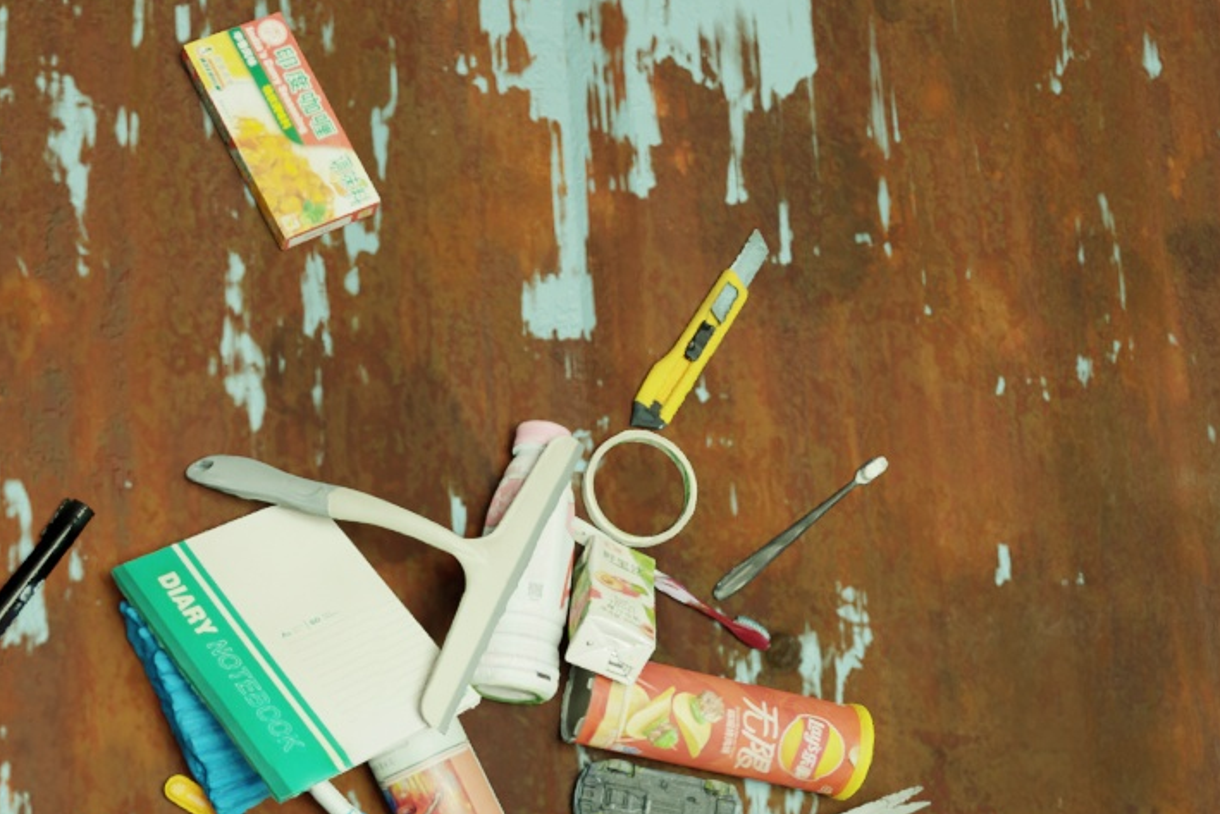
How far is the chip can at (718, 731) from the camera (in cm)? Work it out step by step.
Edges: (564, 692), (873, 757)
Real size across the line of sight ≈ 22.6 cm
Size in pixels = √((873 - 564)² + (757 - 692)²) = 316 px
Focal length ≈ 1580 px
Distance from the camera = focal length × real size / size in pixels = 1580 × 22.6 / 316 = 113.0 cm
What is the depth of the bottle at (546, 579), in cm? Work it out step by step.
Edges: (537, 419), (517, 703)
Real size across the line of sight ≈ 20.1 cm
Size in pixels = √((537 - 517)² + (703 - 419)²) = 285 px
Distance from the camera = focal length × real size / size in pixels = 1580 × 20.1 / 285 = 111.4 cm
